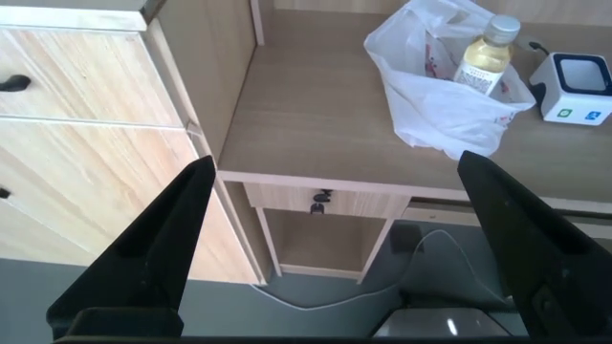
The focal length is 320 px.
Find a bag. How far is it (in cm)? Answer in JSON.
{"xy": [453, 119], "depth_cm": 46.6}
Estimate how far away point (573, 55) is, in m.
0.553
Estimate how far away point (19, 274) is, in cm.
113.2
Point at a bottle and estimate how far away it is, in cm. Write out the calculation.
Pixel: (488, 56)
Edge pixels: (472, 43), (508, 61)
Span in the image = √((508 - 472)² + (61 - 43)²) = 40 px
Real span ≈ 5.5 cm
Depth = focal length · real span / span in the image = 320 · 5.5 / 40 = 44.0 cm
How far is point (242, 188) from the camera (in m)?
0.632
